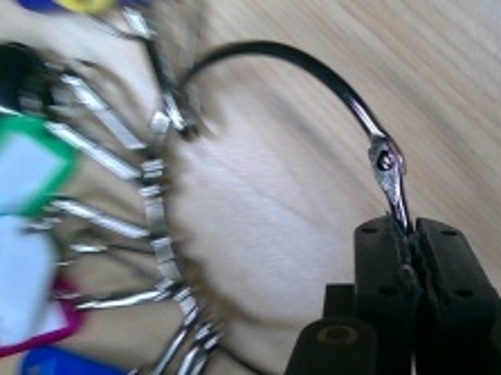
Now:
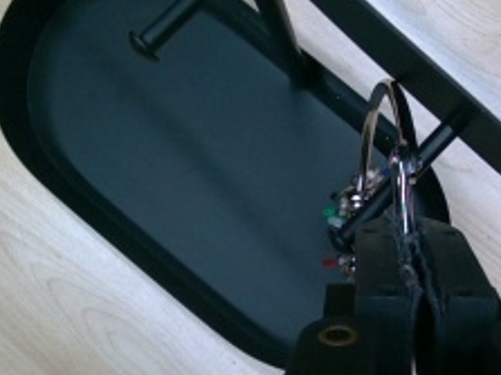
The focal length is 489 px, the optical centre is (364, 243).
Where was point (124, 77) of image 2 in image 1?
out of view
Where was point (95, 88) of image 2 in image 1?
out of view
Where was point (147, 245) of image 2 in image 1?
out of view
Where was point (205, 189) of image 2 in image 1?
out of view
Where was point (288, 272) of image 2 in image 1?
out of view
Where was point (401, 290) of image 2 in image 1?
on the gripper
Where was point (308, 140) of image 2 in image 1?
out of view
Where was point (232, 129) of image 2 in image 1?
out of view
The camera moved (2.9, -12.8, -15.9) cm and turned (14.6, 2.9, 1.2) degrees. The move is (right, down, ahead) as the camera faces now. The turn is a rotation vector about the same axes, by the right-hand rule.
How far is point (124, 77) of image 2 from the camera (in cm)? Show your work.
In image 1: out of view, so can't triangulate
Estimated depth ≈ 30.6 cm
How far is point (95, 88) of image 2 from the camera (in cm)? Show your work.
In image 1: out of view, so can't triangulate
Estimated depth ≈ 30.6 cm
